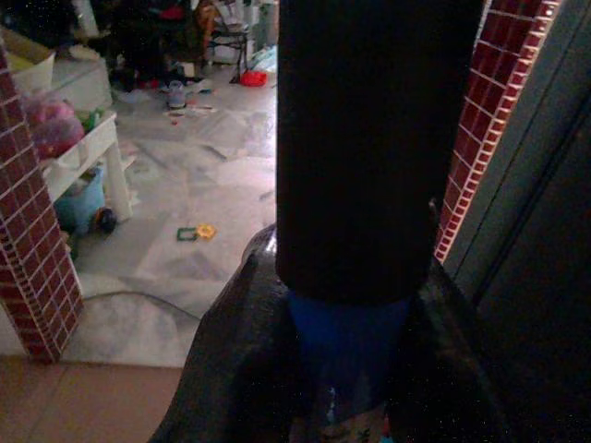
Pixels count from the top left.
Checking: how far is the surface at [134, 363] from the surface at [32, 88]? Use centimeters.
Straight line: 79.0 cm.
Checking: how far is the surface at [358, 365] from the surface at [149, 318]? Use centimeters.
Straight line: 109.0 cm.
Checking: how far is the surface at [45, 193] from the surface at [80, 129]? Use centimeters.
Straight line: 26.4 cm.
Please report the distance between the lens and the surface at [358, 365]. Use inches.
Looks like 2.5 in.
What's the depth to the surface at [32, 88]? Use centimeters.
102.5 cm.
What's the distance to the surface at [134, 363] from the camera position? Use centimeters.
Looks like 92.9 cm.
